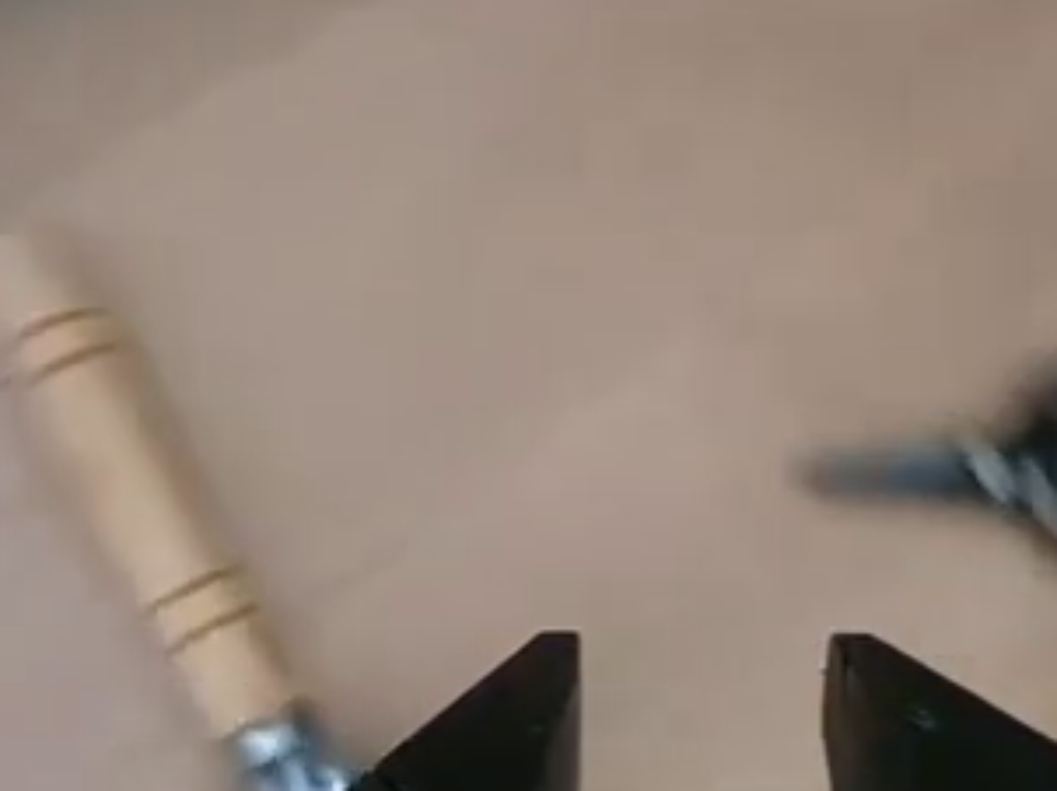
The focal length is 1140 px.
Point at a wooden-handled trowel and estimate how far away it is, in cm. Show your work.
Location: (131, 491)
Opposite edges: (103, 549), (197, 501)
Apparent size = √((197 - 103)² + (549 - 501)²) = 106 px
True size ≈ 1.7 cm
Distance from the camera = focal length · true size / apparent size = 1140 · 1.7 / 106 = 18.3 cm
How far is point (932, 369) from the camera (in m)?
0.245
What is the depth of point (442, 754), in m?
0.077
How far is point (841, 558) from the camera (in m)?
0.230
